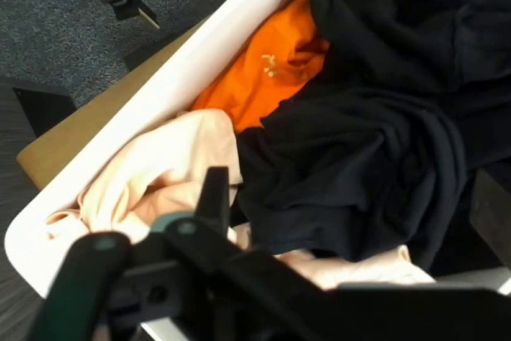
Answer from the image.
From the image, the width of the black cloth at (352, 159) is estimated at 12.3cm.
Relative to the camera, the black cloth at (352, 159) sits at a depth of 30.0cm.
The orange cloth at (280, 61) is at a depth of 43.9cm.
